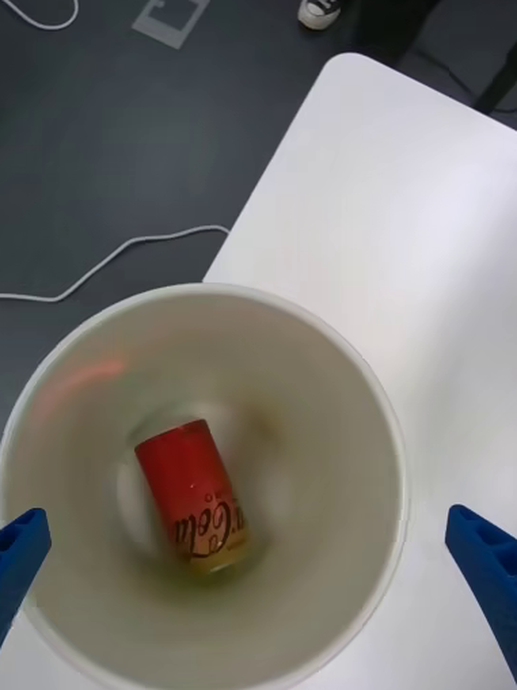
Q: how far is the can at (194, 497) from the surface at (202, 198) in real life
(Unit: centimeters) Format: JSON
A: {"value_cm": 115}
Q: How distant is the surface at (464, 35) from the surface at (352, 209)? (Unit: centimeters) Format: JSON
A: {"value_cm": 141}
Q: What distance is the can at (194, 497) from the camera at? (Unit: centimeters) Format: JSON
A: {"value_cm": 38}
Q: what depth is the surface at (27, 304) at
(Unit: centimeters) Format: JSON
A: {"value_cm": 128}
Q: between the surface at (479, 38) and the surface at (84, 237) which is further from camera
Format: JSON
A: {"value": "surface at (479, 38)"}
